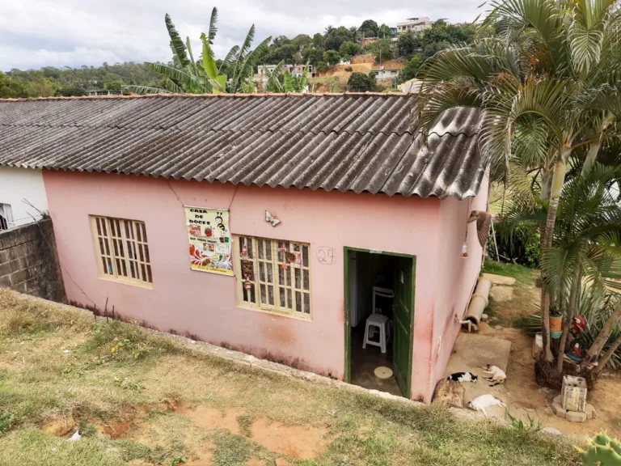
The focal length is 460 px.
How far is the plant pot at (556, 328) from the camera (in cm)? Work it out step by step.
Edge pixels: (555, 316), (555, 338)
Actual span ≈ 33.7 cm
Span in the image = 338 − 316 = 22 px
Depth = focal length × actual span ÷ span in the image = 460 × 33.7 ÷ 22 = 704.6 cm
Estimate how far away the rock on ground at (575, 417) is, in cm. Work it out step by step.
Edge pixels: (564, 415), (586, 418)
Actual span ≈ 30.4 cm
Span in the image = √((586 − 564)² + (418 − 415)²) = 22 px
Depth = focal length × actual span ÷ span in the image = 460 × 30.4 ÷ 22 = 635.6 cm
